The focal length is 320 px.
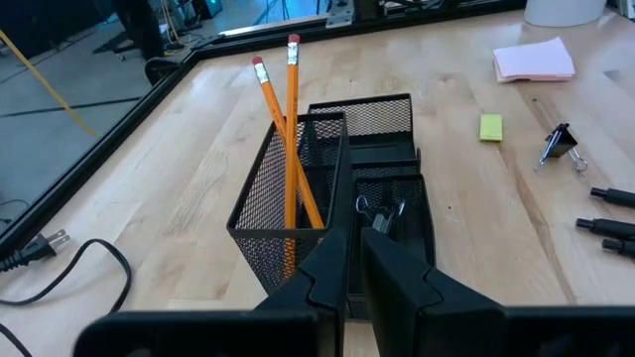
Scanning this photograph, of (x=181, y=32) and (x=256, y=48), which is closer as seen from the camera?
(x=256, y=48)

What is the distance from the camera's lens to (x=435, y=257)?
0.226m

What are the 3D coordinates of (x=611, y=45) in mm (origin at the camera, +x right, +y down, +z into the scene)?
(367, -173, 401)

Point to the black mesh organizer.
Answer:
(369,188)

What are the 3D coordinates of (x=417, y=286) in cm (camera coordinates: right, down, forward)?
(2.0, 2.1, 6.6)

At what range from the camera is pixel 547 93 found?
1.159 ft

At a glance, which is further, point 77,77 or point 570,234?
point 77,77

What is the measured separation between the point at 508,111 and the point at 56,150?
293.8cm

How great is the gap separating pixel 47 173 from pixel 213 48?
217.0cm

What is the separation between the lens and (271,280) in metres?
0.192

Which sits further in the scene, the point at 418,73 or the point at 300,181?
the point at 418,73

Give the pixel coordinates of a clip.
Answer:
[382,214]

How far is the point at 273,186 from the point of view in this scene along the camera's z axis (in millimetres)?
211

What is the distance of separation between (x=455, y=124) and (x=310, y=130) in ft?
0.614

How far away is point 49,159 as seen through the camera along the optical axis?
2.255m

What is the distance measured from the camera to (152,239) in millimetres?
310

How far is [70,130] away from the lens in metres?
2.551

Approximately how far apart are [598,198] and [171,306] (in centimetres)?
34.2

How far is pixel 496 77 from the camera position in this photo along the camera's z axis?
39.7cm
